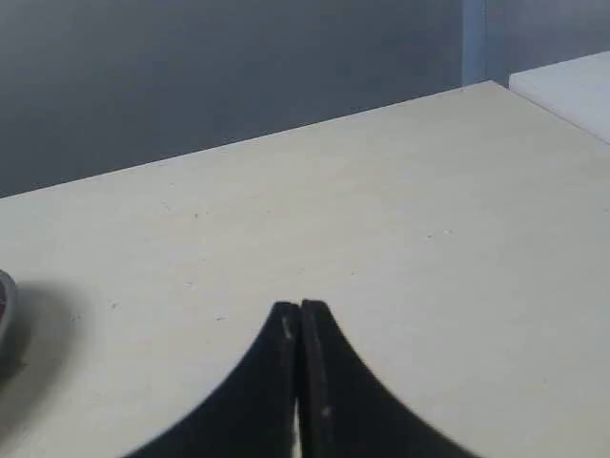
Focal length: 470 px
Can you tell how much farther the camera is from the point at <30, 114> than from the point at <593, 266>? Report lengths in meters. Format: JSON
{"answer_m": 0.373}
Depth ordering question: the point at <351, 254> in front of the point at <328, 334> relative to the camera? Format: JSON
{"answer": false}
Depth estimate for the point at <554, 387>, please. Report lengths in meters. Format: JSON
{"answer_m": 0.280}
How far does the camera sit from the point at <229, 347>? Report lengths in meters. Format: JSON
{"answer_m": 0.347}
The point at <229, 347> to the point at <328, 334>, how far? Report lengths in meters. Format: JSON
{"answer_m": 0.268}
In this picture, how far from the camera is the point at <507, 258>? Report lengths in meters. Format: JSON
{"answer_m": 0.370}
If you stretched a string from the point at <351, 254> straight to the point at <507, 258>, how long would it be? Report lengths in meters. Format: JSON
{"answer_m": 0.124}
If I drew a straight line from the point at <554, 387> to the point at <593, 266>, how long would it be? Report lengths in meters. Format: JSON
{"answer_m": 0.114}
